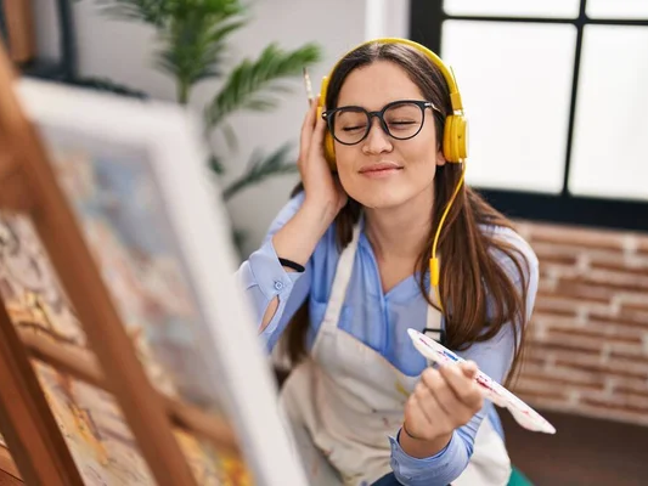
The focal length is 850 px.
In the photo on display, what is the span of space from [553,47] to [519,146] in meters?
0.30

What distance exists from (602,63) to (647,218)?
1.48 ft

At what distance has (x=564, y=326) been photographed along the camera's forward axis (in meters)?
2.46

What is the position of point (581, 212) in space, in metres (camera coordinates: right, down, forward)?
(0.74, -0.09, 2.43)

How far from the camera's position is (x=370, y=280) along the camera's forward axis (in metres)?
1.50

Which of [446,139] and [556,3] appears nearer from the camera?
[446,139]

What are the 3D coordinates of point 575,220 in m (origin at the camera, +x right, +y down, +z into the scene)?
(0.72, -0.06, 2.44)

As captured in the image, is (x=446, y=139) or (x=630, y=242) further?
(x=630, y=242)

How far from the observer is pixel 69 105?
1.83 feet

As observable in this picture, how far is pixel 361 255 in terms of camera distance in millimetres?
1513

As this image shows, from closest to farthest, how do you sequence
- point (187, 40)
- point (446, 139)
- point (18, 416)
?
1. point (18, 416)
2. point (446, 139)
3. point (187, 40)

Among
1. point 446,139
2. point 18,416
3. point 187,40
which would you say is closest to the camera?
point 18,416

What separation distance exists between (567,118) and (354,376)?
1234mm

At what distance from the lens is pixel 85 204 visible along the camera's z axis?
58 cm

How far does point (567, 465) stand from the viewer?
237 cm

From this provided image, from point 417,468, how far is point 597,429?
151cm

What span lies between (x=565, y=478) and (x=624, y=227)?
0.72 metres

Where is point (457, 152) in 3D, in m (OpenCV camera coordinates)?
(0.21, -0.14, 1.33)

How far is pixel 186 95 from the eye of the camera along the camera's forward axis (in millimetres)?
2325

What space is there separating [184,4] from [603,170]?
1264mm

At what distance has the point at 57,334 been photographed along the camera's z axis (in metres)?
0.79

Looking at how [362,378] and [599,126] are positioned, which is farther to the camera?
[599,126]

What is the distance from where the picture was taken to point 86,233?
0.59 meters
